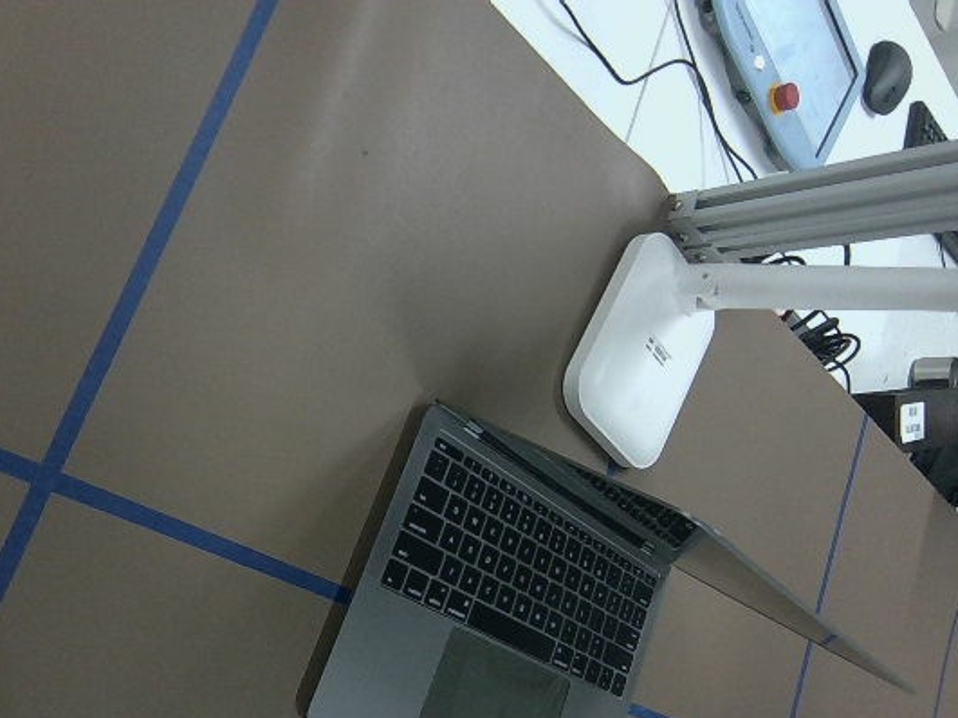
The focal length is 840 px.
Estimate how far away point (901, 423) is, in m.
1.108
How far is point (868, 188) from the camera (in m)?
0.565
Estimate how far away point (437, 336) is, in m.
0.544
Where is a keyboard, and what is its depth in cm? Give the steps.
Pixel: (484, 554)
Opposite edges: (495, 639), (554, 512)
Size in pixels = sqrt((554 - 495)^2 + (639 - 512)^2) = 140 px
Actual size ≈ 10.2 cm
Distance from the camera = focal length * actual size / size in pixels = 840 * 10.2 / 140 = 61.2 cm
